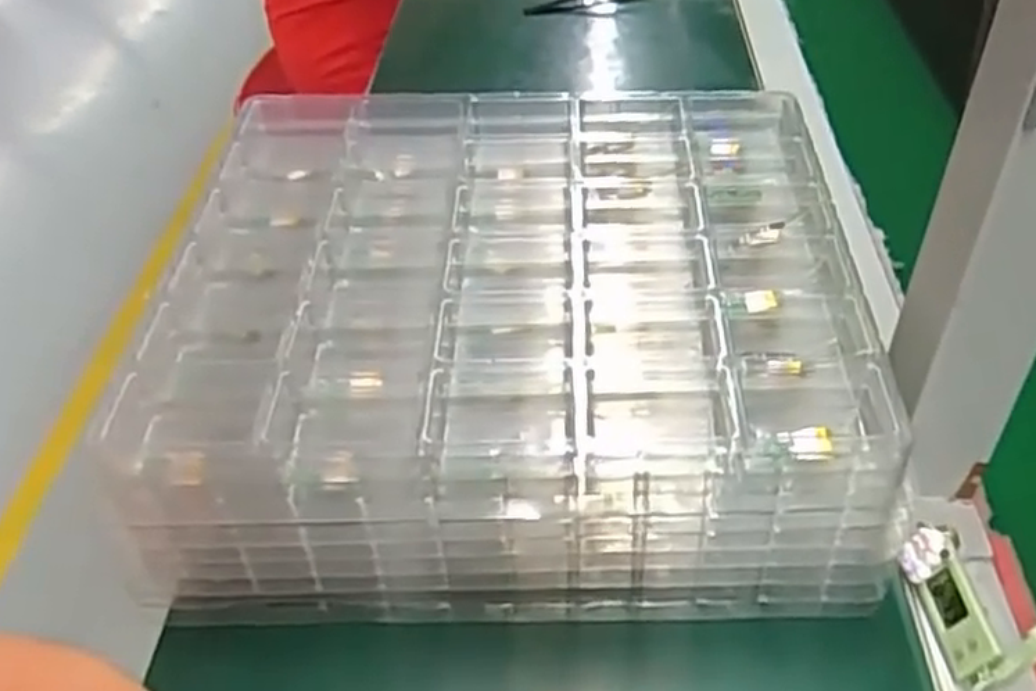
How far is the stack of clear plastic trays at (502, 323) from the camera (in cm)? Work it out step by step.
Edge pixels: (94, 436), (910, 431)
True size ≈ 38.6 cm
Apparent size = √((910 − 94)² + (436 − 431)²) = 816 px
Focal length ≈ 950 px
Depth = focal length × true size / apparent size = 950 × 38.6 / 816 = 44.9 cm
